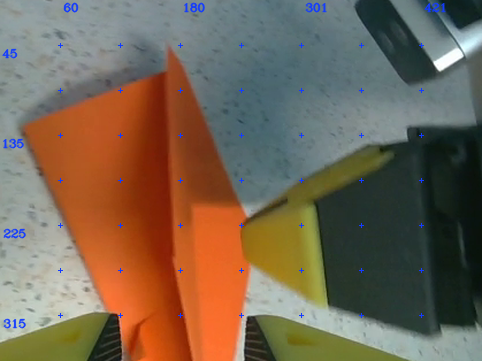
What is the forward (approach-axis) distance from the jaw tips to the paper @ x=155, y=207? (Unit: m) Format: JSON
{"result_m": 0.111}
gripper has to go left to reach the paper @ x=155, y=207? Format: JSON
{"result": true}
